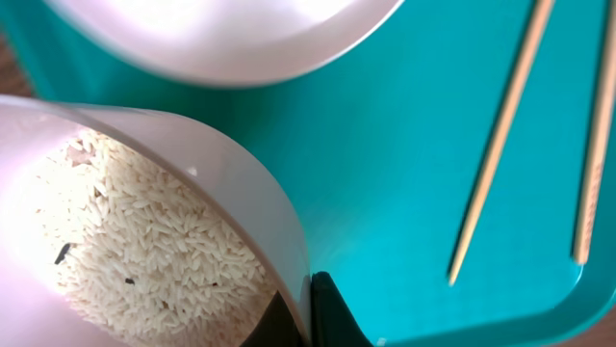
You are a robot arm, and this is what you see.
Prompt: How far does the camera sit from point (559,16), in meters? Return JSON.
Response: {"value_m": 0.152}

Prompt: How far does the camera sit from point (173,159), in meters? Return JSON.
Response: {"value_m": 0.066}

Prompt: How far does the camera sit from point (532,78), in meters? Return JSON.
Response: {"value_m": 0.163}

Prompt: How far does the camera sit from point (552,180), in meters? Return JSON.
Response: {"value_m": 0.186}

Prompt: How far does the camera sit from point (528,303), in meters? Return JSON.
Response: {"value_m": 0.225}

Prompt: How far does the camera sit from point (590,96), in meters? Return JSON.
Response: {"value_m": 0.167}

